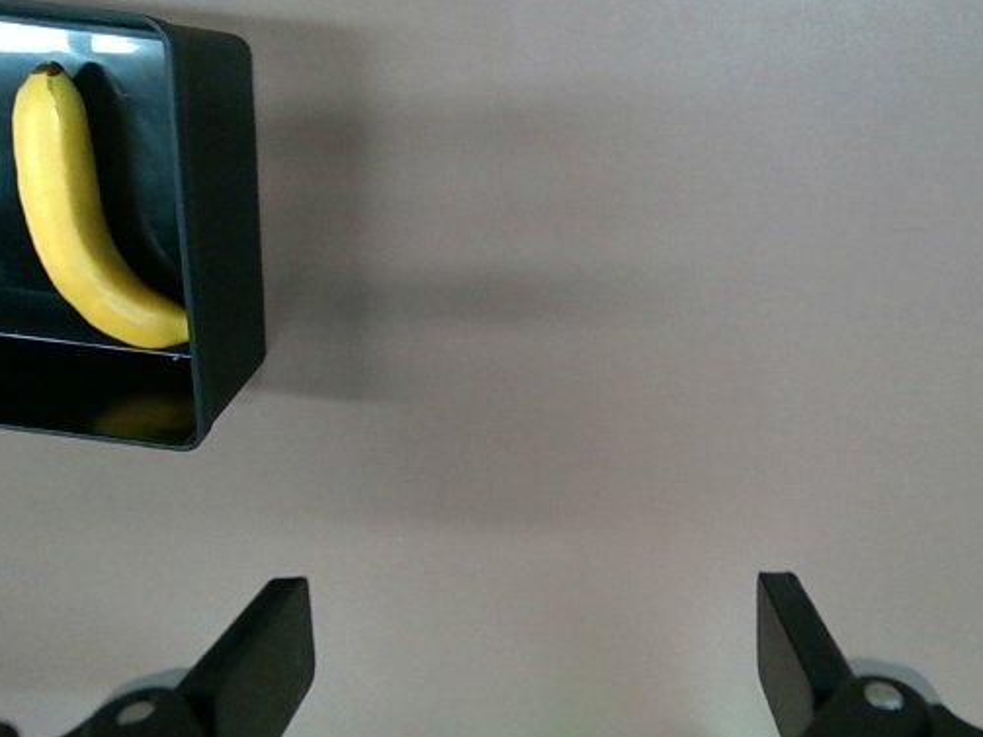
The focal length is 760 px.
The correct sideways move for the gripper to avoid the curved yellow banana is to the right.
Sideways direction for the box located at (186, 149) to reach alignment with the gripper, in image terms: right.
